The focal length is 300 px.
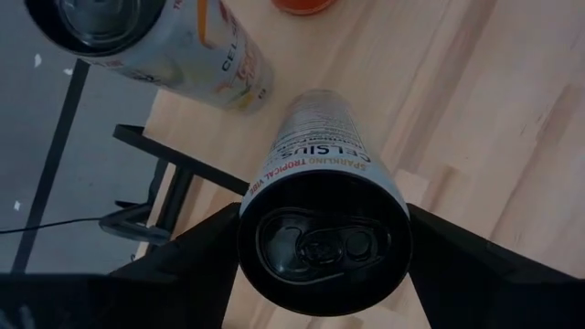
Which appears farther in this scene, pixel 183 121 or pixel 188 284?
pixel 183 121

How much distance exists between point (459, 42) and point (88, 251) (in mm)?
1703

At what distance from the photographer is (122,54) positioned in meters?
0.098

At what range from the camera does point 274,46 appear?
0.794ft

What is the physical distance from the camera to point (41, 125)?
141.3 centimetres

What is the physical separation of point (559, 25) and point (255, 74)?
0.380m

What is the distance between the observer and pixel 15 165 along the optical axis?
4.756ft

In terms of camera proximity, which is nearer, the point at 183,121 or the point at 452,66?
the point at 183,121

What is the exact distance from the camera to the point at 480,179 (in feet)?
1.188

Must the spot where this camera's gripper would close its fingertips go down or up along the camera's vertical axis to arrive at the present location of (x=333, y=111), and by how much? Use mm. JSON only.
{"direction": "up", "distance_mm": 47}

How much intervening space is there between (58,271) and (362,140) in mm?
1881

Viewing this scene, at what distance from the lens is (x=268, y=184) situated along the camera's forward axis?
85mm

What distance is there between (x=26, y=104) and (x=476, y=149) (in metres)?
1.876

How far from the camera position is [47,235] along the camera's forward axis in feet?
4.755

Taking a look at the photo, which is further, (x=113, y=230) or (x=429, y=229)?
(x=113, y=230)

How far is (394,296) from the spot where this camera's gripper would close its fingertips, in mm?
336

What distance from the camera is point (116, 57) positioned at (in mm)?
99

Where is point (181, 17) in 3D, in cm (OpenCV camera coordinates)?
(-3.9, -5.1, 10.1)

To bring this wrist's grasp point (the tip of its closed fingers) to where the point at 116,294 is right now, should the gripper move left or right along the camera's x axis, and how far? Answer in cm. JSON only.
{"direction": "left", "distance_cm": 3.5}

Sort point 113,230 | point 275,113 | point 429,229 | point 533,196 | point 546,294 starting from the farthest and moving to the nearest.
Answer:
1. point 113,230
2. point 533,196
3. point 275,113
4. point 429,229
5. point 546,294

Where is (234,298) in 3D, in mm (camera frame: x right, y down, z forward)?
(-85, 186, 417)

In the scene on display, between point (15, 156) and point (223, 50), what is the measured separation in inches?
73.91

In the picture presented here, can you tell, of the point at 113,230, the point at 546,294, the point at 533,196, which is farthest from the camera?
the point at 113,230

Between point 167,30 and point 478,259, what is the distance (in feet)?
0.368

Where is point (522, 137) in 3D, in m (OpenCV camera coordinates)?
(0.275, -0.036, 0.353)

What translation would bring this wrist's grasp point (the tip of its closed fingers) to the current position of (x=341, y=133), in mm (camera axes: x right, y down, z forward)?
(7, -31, 1)

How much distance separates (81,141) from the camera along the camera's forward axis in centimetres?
138.8
